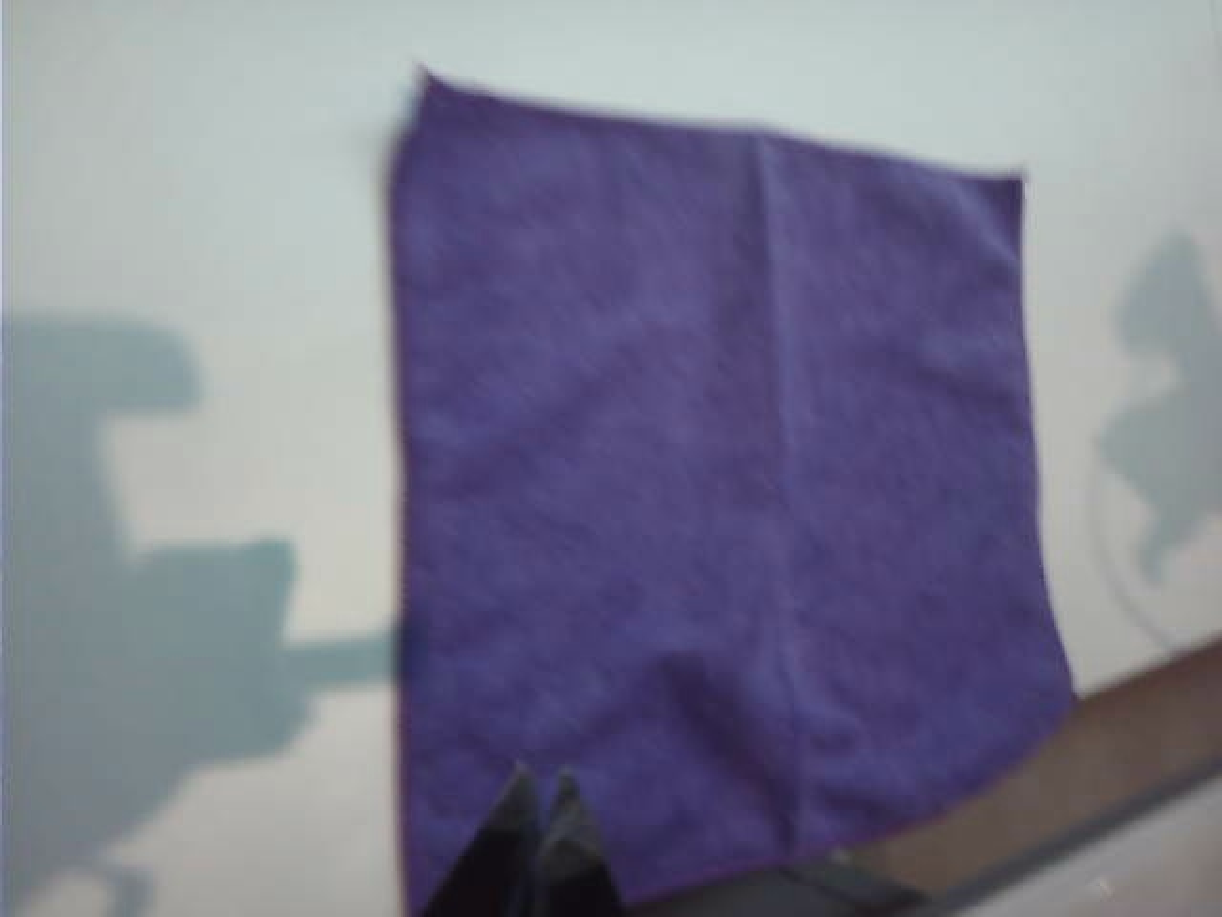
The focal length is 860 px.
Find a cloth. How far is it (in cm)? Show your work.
Pixel: (726, 480)
Edges: (725, 131), (739, 870)
Apparent size = sqrt((739 - 725)^2 + (870 - 131)^2) = 739 px
Actual size: about 29.0 cm
Depth = focal length * actual size / apparent size = 860 * 29.0 / 739 = 33.7 cm
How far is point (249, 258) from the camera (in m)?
0.278
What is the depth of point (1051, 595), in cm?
41.4
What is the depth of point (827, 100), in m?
0.382
